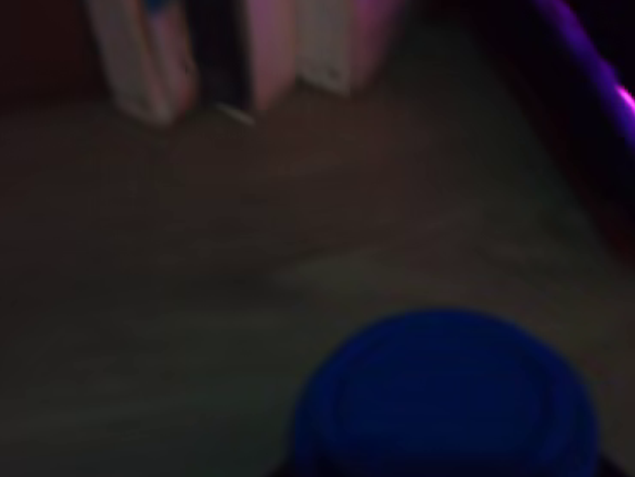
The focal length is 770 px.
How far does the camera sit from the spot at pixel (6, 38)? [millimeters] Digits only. 194
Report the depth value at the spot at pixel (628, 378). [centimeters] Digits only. 14
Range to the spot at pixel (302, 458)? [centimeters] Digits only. 9
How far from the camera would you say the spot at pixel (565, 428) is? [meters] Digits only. 0.08
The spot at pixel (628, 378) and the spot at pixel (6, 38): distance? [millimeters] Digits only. 160
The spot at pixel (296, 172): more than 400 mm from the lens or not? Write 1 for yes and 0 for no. 0
